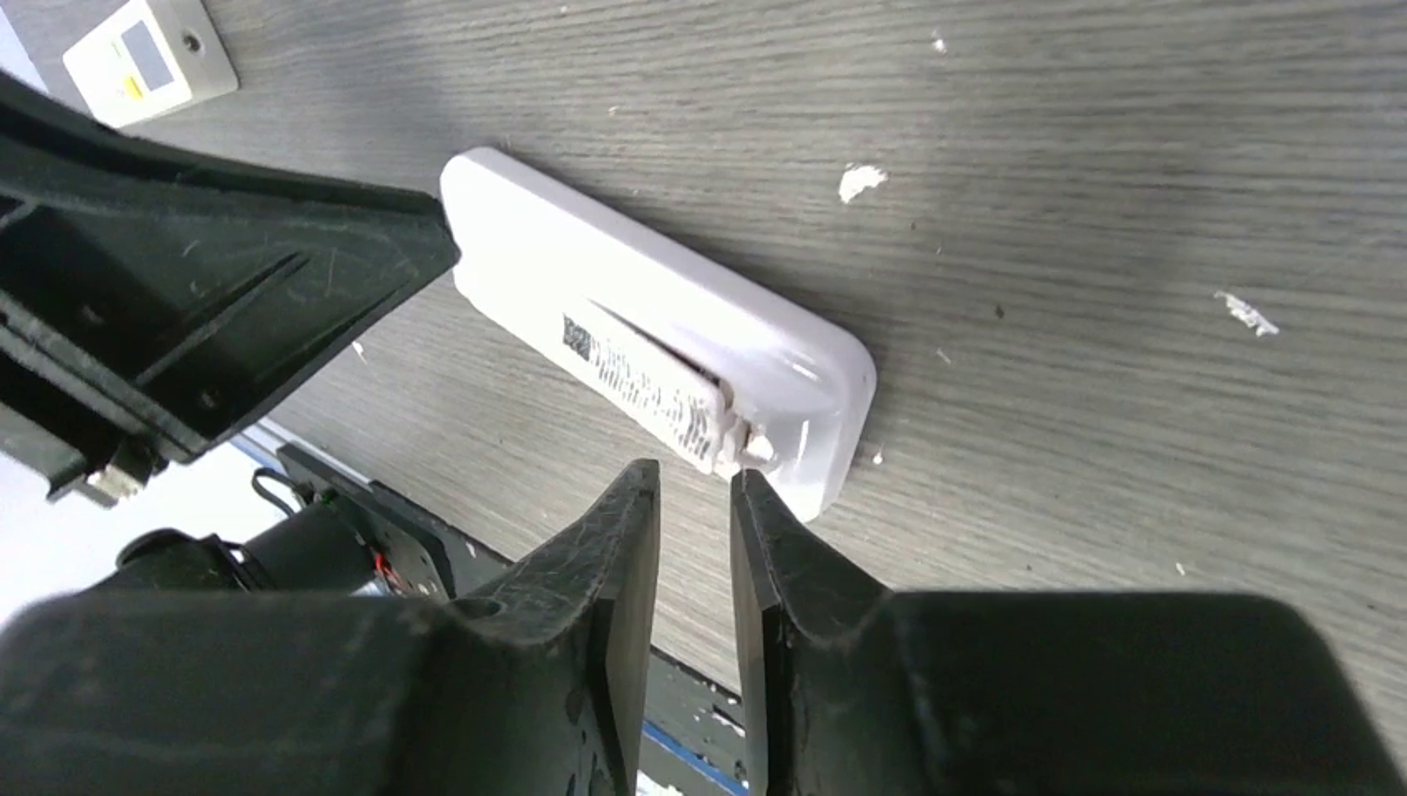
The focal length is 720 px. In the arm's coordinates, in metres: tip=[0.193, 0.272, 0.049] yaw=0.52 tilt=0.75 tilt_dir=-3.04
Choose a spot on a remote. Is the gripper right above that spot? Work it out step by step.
Remote: at (664, 315)
Where the gripper would land: (718, 462)
Gap right in the picture ~ -0.020 m
Gap up in the picture ~ 0.025 m
Picture right, in the arm's axes = (cos(yaw), sin(yaw)) = (cos(0.52), sin(0.52)) = (0.868, 0.497)
Picture up, in the arm's axes = (-sin(yaw), cos(yaw)) = (-0.497, 0.868)
Move = gap right * picture right + gap up * picture up = -0.020 * (0.868, 0.497) + 0.025 * (-0.497, 0.868) = (-0.030, 0.012) m
Goal = tip + move = (0.193, 0.272) + (-0.030, 0.012) = (0.163, 0.284) m
Length of the move = sqrt((-0.030)**2 + 0.012**2) = 0.032 m
Lined up (within 0.02 m)? 0.032 >= 0.02, so no
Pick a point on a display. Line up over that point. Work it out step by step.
Display: at (150, 58)
Where the gripper would land: (718, 462)
Gap right in the picture ~ -0.283 m
Gap up in the picture ~ 0.050 m
Picture right, in the arm's axes = (cos(yaw), sin(yaw)) = (cos(0.52), sin(0.52)) = (0.868, 0.497)
Picture up, in the arm's axes = (-sin(yaw), cos(yaw)) = (-0.497, 0.868)
Move = gap right * picture right + gap up * picture up = -0.283 * (0.868, 0.497) + 0.050 * (-0.497, 0.868) = (-0.270, -0.097) m
Goal = tip + move = (0.193, 0.272) + (-0.270, -0.097) = (-0.077, 0.175) m
Length of the move = sqrt((-0.270)**2 + (-0.097)**2) = 0.287 m
Lined up to begin with (within 0.02 m)? 0.287 >= 0.02, so no
